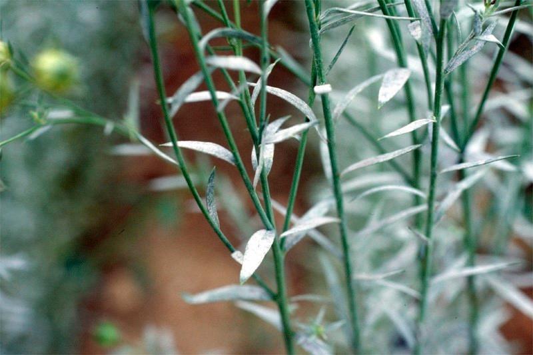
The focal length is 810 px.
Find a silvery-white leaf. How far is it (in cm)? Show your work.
Position in the image: (229, 294)
Opposite edges: (183, 298), (267, 292)
Span in pixels = √((267 - 183)² + (298 - 292)²) = 84 px
Actual span ≈ 2.2 cm
Depth = focal length · actual span / span in pixels = 810 · 2.2 / 84 = 21.2 cm
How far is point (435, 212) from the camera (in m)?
0.217
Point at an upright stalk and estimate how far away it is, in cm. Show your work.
Position in the image: (433, 181)
Opposite edges: (420, 352), (444, 18)
Span in pixels = √((444 - 420)² + (352 - 18)²) = 335 px
Actual span ≈ 8.4 cm
Depth = focal length · actual span / span in pixels = 810 · 8.4 / 335 = 20.3 cm
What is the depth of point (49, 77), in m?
0.252
